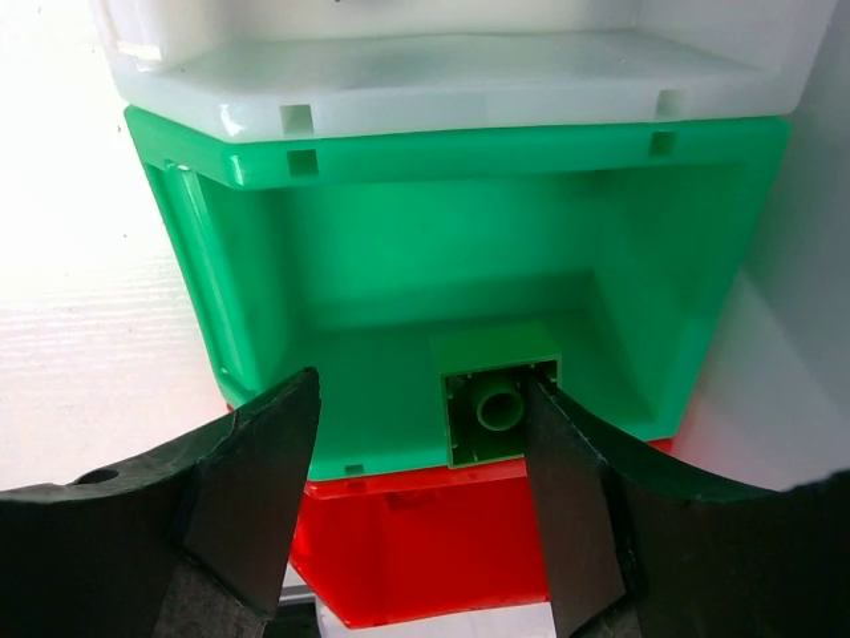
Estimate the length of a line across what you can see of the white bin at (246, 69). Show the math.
Physical size ≈ 18.3 cm
Edge pixels: (113, 71), (809, 71)
Size in pixels = 809 - 113 = 696 px
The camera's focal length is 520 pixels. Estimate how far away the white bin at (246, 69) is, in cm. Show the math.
Distance = focal length × physical size / size in pixels = 520 × 18.3 / 696 = 13.7 cm
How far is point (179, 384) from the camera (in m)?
0.254
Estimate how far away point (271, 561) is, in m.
0.107
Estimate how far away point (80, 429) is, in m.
0.263
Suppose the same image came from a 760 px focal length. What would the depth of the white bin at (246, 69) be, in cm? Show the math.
Distance = focal length × physical size / size in pixels = 760 × 18.3 / 696 = 20.0 cm
